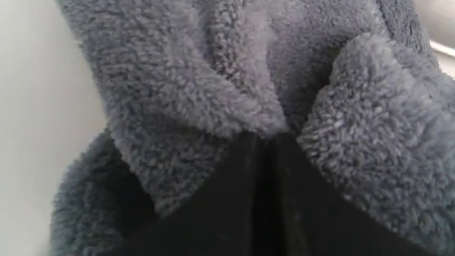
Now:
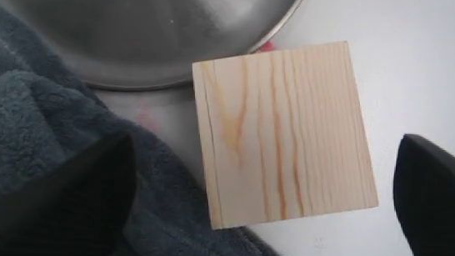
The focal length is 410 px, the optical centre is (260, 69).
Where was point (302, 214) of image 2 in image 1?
out of view
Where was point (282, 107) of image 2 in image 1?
out of view
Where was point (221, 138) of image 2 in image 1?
out of view
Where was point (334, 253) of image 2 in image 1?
out of view
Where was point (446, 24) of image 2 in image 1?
out of view
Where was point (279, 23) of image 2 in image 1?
out of view
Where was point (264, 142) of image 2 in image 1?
out of view
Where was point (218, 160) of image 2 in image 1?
out of view
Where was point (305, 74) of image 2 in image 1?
out of view
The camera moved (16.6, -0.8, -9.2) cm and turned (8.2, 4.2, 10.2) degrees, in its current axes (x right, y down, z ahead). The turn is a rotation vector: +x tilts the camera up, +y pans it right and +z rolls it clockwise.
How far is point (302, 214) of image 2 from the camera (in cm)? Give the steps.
In image 1: out of view, so can't triangulate
Depth ≈ 19.0 cm
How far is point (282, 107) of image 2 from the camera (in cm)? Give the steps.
In image 1: out of view, so can't triangulate
Depth ≈ 19.7 cm
